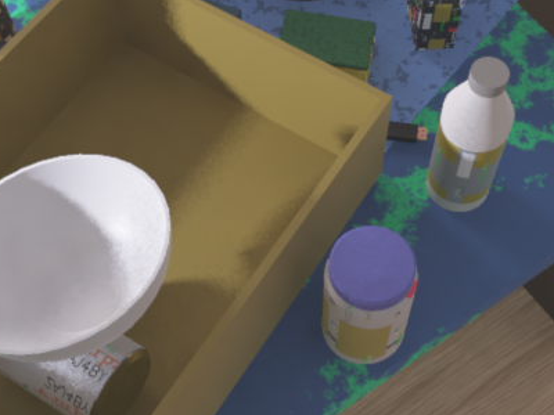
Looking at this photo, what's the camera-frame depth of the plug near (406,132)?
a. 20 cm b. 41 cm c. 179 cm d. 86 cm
d
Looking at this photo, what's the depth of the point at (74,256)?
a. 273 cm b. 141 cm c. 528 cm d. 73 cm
d
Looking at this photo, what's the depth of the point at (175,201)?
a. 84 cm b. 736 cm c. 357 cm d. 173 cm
a
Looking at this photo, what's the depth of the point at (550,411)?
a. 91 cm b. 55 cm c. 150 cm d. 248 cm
c
